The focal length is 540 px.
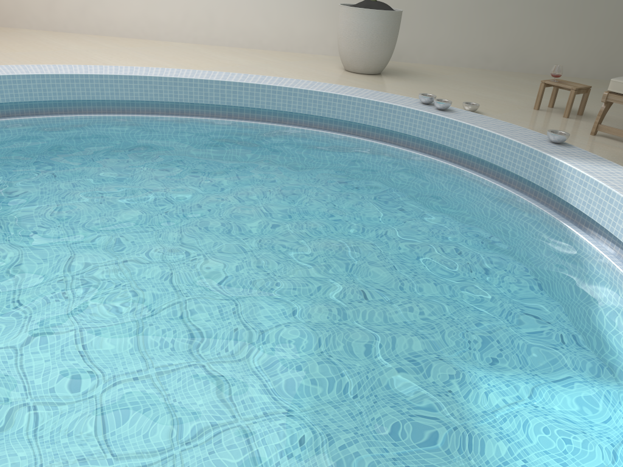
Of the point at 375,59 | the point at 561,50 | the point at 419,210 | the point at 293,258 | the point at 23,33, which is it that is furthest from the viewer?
the point at 561,50

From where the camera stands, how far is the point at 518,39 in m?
6.59

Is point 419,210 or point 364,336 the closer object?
point 364,336

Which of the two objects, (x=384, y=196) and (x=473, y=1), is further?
(x=473, y=1)

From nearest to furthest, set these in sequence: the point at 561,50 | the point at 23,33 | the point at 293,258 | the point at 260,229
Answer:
the point at 293,258
the point at 260,229
the point at 23,33
the point at 561,50

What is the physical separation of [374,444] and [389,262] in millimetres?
1130

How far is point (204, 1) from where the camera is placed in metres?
6.35

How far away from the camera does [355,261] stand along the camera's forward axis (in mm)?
2580

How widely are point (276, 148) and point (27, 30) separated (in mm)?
4292

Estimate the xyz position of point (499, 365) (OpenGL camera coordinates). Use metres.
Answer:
(0.69, -0.48, -1.97)

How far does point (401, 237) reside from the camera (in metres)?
2.85

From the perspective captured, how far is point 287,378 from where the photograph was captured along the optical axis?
1.81m

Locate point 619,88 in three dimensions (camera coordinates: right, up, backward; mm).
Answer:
(2247, 1058, -3934)

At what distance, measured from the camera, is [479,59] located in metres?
6.69

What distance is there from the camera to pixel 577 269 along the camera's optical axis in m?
2.70

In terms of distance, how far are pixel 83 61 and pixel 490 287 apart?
4.32 meters

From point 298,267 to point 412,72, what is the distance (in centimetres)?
424

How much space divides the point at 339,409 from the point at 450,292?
92 cm

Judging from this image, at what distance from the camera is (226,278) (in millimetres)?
2340

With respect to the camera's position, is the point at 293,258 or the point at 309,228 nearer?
the point at 293,258

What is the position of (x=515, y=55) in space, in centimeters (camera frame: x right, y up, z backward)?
(253, 220, -668)

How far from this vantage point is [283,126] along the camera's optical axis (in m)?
4.56

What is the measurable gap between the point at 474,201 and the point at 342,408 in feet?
6.80
